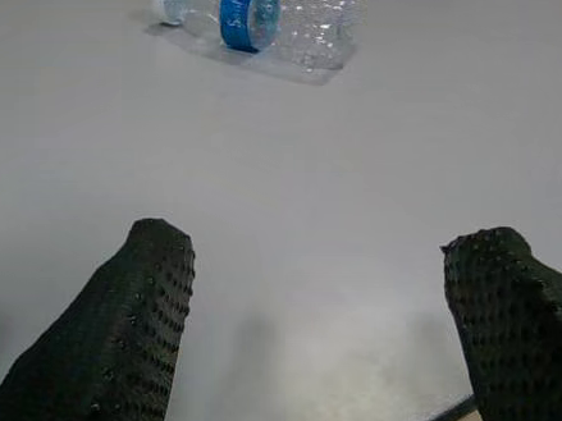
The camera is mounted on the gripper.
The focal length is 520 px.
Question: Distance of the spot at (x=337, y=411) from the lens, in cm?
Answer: 16.8 cm

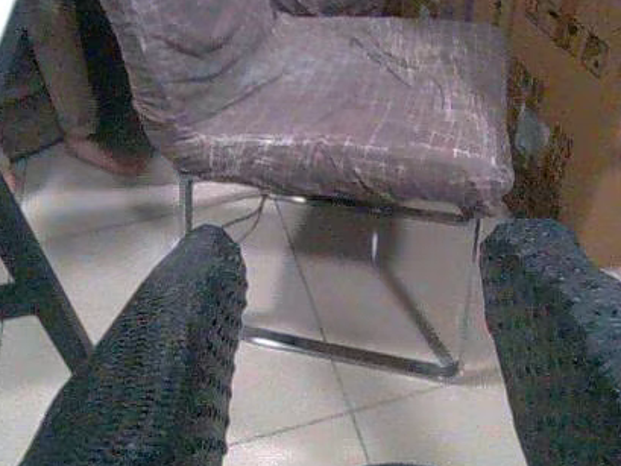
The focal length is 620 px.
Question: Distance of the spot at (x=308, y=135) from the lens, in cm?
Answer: 77.1 cm

